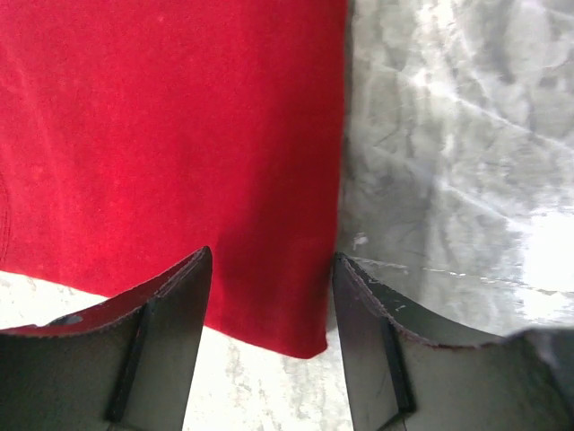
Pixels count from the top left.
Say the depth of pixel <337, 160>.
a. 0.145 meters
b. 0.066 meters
a.
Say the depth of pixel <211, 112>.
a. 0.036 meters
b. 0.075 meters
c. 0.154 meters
c.
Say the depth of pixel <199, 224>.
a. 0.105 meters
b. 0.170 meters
b.
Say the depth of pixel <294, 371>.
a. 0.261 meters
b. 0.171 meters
b.
